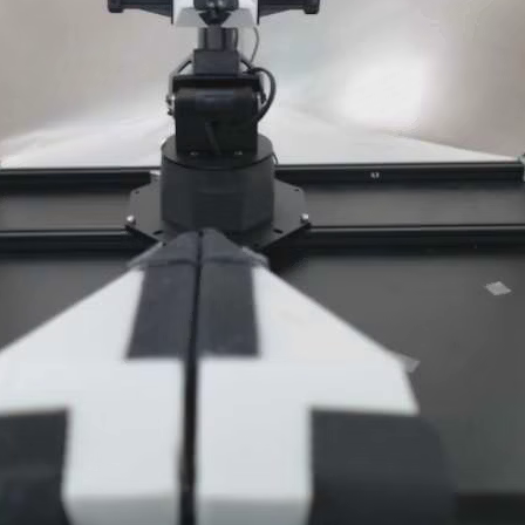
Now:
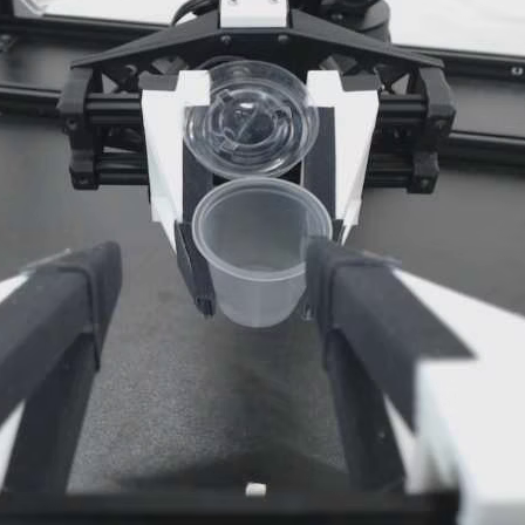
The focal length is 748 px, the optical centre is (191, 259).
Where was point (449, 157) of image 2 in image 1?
[332, 247]
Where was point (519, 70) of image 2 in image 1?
[376, 174]
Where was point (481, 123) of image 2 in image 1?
[353, 218]
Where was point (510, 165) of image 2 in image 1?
[377, 247]
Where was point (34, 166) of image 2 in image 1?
[18, 292]
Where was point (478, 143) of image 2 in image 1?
[351, 234]
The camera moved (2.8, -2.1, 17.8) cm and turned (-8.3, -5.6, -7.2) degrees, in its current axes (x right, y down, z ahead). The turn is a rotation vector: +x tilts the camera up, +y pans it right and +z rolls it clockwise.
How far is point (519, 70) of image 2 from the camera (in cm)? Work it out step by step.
In image 1: (376, 174)
Lens distortion: small
With the camera's turn undone = (376, 174) rotated by (8.3, 5.6, 7.2) degrees = (479, 88)
Disparity in x = 479 - 519 = -40 px
Pixels from centre = 479 - 191 = 288 px
Depth = (focal length * move right - pixels from centre * move ahead) / disparity = (748 * 2.8 - 288 * 17.8) / (-40) = (2094.4 - 5126.4) / (-40) = -3032 / (-40) = 75.8 cm
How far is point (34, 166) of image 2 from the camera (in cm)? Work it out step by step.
In image 1: (18, 292)
Lens distortion: small
With the camera's turn undone = (18, 292) rotated by (8.3, 5.6, 7.2) degrees = (97, 167)
Disparity in x = 97 - 34 = 63 px
Pixels from centre = 97 - 191 = -94 px
Depth = (focal length * move right - pixels from centre * move ahead) / disparity = (748 * 2.8 - (-94) * 17.8) / 63 = (2094.4 - (-1673.2)) / 63 = 3767.6 / 63 = 59.8 cm
